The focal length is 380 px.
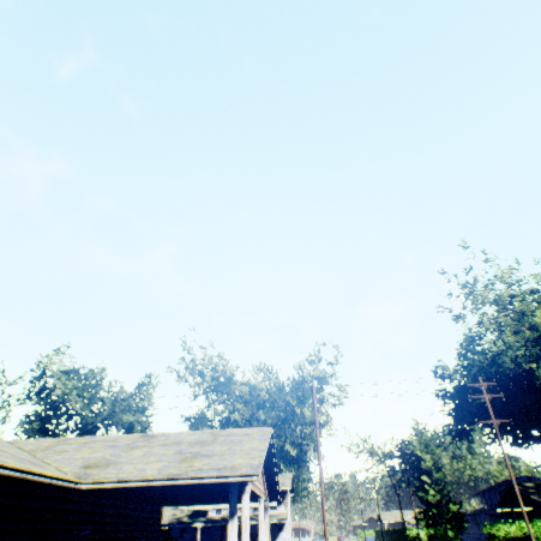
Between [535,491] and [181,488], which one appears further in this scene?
[535,491]

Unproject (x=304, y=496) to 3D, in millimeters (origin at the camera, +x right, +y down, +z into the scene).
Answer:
(5831, 38839, 64454)

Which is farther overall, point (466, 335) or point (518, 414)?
point (466, 335)

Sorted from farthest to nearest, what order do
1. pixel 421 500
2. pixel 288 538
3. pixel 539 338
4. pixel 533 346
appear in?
1. pixel 421 500
2. pixel 288 538
3. pixel 533 346
4. pixel 539 338

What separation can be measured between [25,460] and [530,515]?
5789 centimetres

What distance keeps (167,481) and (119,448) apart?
458 centimetres

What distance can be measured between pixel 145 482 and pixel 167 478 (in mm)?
562

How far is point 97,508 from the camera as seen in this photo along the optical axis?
40.7ft

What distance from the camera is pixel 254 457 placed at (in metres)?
10.6

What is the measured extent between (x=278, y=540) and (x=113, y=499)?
41946 mm

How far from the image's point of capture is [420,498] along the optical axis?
58.9m

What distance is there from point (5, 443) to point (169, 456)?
6.63 m

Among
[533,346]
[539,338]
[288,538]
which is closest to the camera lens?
[539,338]

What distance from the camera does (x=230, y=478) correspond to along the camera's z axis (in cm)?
920

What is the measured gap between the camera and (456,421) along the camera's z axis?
7631cm

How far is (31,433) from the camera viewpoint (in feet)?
243

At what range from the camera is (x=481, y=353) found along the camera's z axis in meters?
70.8

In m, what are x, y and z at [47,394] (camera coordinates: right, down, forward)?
(-45.87, 26.03, 79.85)

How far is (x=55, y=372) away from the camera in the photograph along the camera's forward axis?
77.4m

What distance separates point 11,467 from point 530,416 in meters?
77.6

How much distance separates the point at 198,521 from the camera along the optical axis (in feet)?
147

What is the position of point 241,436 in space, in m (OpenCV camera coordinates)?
(-1.01, 6.05, 13.71)

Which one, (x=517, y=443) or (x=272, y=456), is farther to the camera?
(x=517, y=443)
